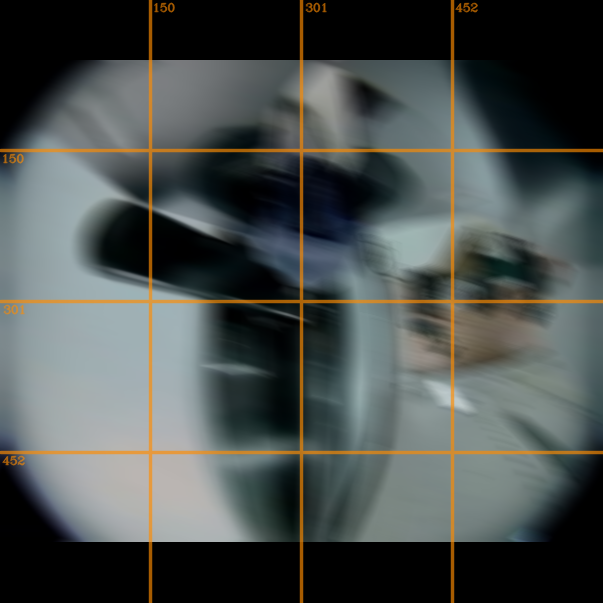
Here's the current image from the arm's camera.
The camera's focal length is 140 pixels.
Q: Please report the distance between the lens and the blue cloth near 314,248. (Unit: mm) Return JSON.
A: {"estimate_mm": 75}
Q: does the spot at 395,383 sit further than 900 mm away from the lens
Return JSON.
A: {"estimate": true}
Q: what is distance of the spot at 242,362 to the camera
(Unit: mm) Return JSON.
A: {"estimate_mm": 106}
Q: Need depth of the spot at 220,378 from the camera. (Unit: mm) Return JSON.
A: {"estimate_mm": 90}
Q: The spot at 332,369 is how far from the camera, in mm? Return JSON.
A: {"estimate_mm": 157}
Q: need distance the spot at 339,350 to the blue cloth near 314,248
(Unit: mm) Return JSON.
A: {"estimate_mm": 128}
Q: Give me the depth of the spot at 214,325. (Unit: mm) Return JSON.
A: {"estimate_mm": 95}
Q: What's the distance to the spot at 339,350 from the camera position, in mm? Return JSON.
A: {"estimate_mm": 162}
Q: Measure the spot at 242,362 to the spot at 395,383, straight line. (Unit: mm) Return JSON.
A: {"estimate_mm": 2930}
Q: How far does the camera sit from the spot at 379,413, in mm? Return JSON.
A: {"estimate_mm": 1315}
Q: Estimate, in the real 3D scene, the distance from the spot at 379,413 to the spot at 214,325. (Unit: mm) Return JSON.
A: {"estimate_mm": 2027}
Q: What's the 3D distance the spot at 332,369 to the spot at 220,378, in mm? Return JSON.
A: {"estimate_mm": 119}
